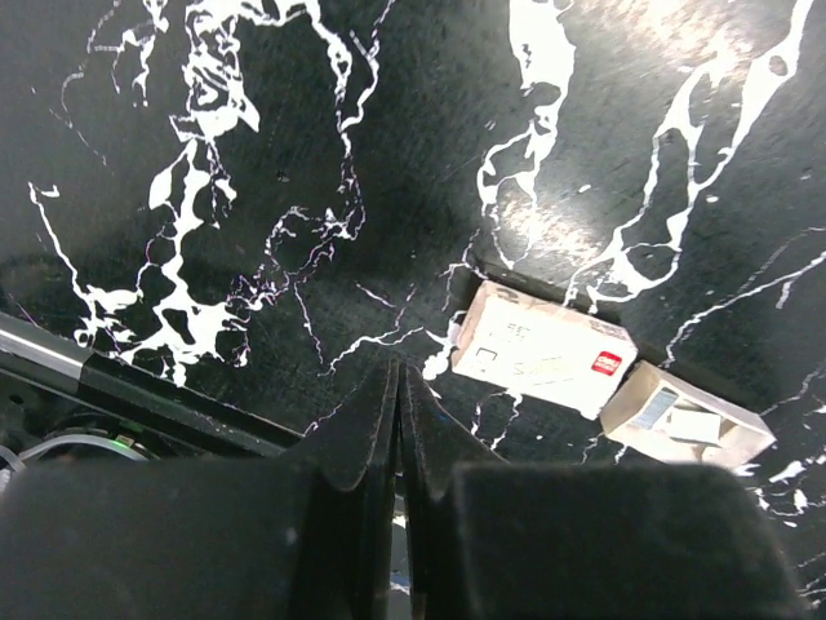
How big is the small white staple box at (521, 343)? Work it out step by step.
Actual span ≈ 5.6 cm
Opposite edges: (464, 324), (621, 378)
Span in the image = √((621 − 464)² + (378 − 324)²) = 166 px
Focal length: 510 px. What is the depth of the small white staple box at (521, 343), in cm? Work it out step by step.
Depth = focal length × actual span ÷ span in the image = 510 × 5.6 ÷ 166 = 17.2 cm
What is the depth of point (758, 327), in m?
0.18
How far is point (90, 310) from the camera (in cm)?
19.9
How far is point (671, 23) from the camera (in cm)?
13.2
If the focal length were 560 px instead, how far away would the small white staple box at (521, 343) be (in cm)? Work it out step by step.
Depth = focal length × actual span ÷ span in the image = 560 × 5.6 ÷ 166 = 18.9 cm
